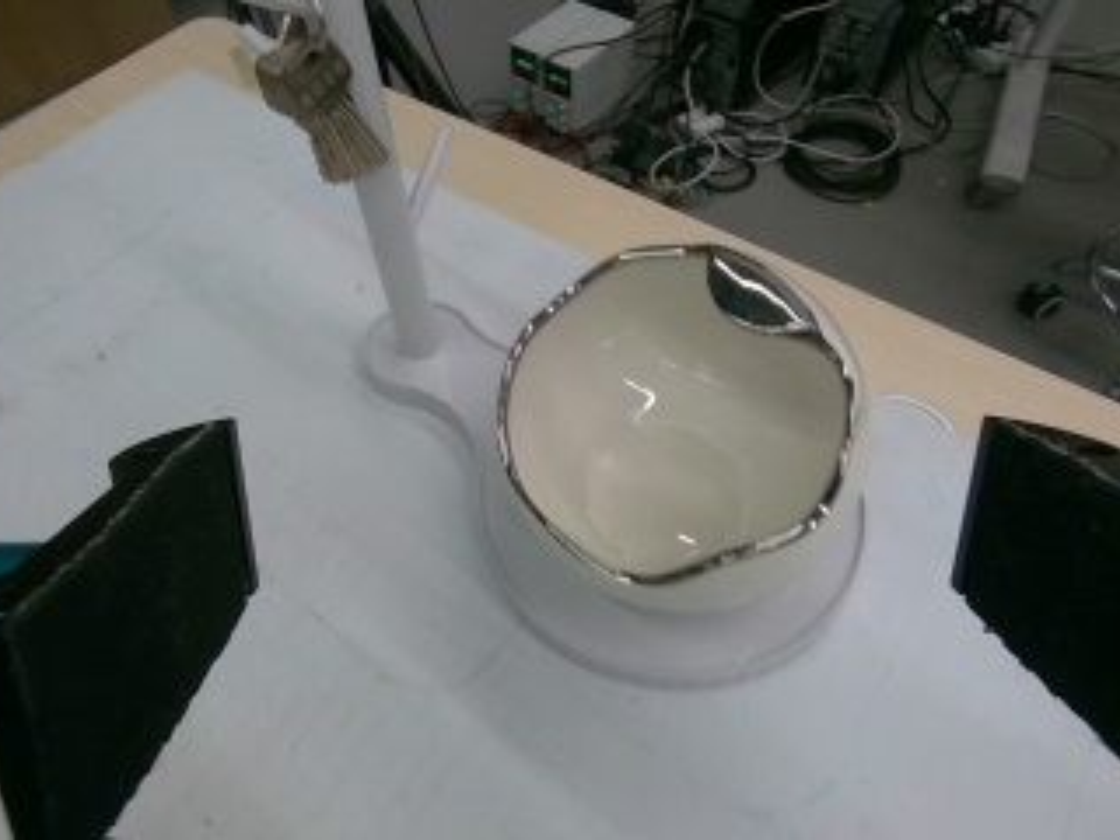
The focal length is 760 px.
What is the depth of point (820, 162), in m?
1.43
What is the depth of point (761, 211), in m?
1.39
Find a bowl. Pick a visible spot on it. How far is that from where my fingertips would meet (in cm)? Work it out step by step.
Where the fingertips would meet: at (580, 478), depth ≈ 11.2 cm
Bowl: at (684, 418), depth ≈ 32.9 cm
Forward = object depth − fingertip depth = 32.9 − 11.2 = 21.7 cm
Right of the fingertips ≈ 6.2 cm
Down from the fingertips ≈ -1.0 cm
Distance = √(forward² + right² + down²) = √(21.7² + 6.2² + (-1.0)²) = 22.6 cm
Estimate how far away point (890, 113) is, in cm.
143.3
